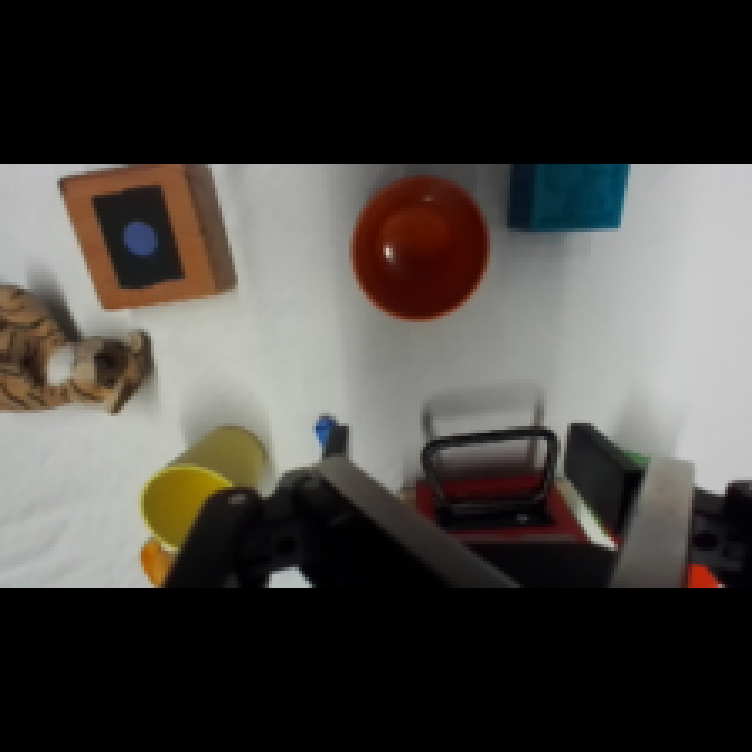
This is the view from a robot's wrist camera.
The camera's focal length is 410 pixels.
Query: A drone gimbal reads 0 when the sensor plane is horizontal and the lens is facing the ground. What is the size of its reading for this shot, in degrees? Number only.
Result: 18
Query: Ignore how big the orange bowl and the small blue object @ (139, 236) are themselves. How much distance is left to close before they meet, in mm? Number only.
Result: 135
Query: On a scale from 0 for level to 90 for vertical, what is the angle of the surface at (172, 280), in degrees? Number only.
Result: 2
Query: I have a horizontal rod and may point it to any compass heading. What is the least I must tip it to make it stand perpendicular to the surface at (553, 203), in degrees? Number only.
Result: 88
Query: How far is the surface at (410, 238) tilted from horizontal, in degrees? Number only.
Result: 2
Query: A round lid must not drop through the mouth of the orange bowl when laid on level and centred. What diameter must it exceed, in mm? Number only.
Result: 72
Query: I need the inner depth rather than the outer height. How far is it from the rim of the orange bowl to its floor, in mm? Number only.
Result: 73
